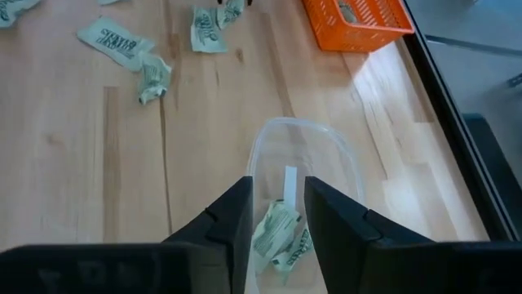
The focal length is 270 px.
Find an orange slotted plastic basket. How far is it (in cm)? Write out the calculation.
Pixel: (332, 31)
Edges: (311, 26), (412, 26)
Span in the image = 412 − 311 = 101 px
Physical span ≈ 12.1 cm
Depth = focal length × physical span ÷ span in the image = 270 × 12.1 ÷ 101 = 32.3 cm
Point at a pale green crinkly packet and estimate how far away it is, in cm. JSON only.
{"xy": [122, 45], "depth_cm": 23.7}
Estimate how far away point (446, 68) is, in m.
2.01
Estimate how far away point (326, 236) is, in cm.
8.5
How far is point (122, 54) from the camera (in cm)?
23.4
